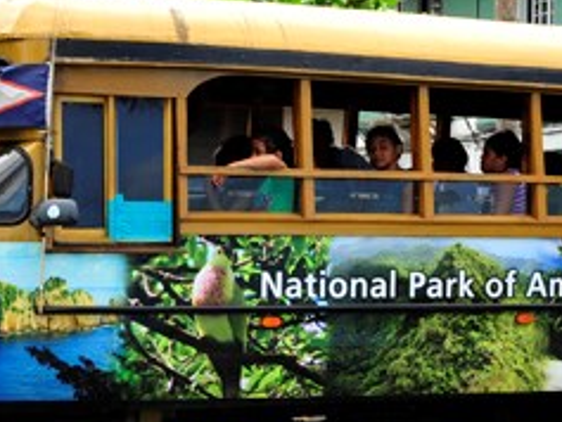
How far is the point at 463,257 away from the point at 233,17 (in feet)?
5.65

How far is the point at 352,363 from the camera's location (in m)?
7.60

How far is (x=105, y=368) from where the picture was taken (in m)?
7.11

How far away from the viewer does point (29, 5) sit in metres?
7.11

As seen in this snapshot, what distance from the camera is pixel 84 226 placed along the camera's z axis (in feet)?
23.3

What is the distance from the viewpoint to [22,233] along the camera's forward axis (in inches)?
275

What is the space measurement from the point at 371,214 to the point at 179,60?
4.18 feet

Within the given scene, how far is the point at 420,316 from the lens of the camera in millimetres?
7738

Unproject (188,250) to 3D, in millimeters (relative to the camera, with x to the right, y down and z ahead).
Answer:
(-446, 188, 7259)

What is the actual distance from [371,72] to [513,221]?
1.11m

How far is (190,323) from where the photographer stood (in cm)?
727

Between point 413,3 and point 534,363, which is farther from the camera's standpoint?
point 413,3

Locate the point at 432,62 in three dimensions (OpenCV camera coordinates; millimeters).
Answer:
(792, -774, 7886)

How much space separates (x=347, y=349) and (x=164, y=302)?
1002 mm

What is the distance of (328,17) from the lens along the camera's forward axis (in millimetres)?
7778

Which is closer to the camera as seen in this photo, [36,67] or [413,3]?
[36,67]

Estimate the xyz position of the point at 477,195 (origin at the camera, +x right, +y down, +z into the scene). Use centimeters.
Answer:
(104, -8, 802)

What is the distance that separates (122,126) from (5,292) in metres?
0.96

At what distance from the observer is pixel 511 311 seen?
26.1 feet

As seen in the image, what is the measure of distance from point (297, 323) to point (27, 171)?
153 cm

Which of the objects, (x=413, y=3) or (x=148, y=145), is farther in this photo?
(x=413, y=3)
